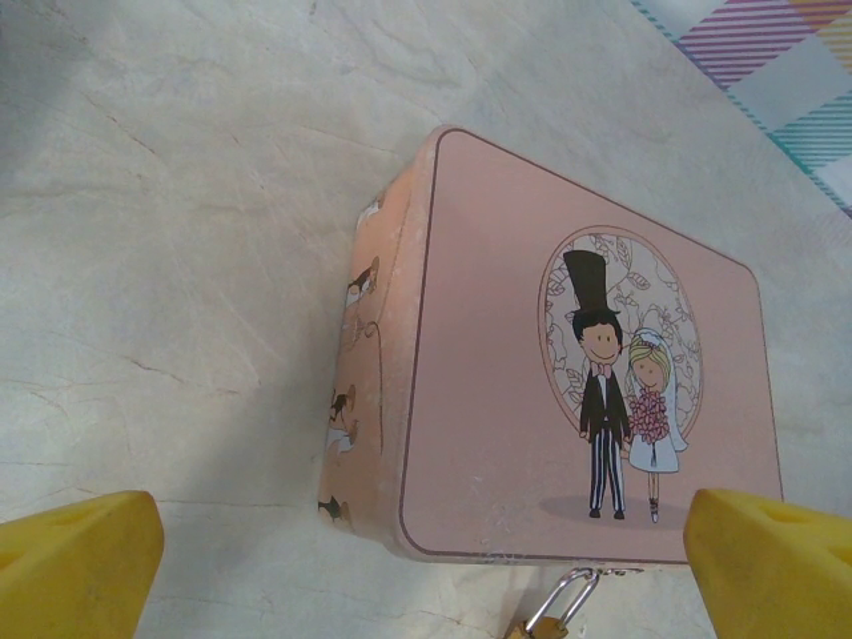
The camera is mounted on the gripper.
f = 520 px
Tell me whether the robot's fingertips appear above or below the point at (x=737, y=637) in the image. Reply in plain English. The robot's fingertips appear above the point at (x=737, y=637) in the image.
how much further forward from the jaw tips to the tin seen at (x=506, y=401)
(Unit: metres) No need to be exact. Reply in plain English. To be level with the tin seen at (x=506, y=401), the gripper must still advance 0.11 metres.
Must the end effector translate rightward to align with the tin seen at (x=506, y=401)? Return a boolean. true
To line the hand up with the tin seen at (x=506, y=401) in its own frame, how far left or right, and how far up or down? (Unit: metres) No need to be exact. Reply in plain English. The sideways and vertical offset from the gripper's axis to the tin seen at (x=506, y=401) is 0.03 metres to the right and 0.05 metres down.
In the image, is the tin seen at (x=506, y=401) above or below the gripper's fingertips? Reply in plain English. The tin seen at (x=506, y=401) appears above the gripper's fingertips in the image.
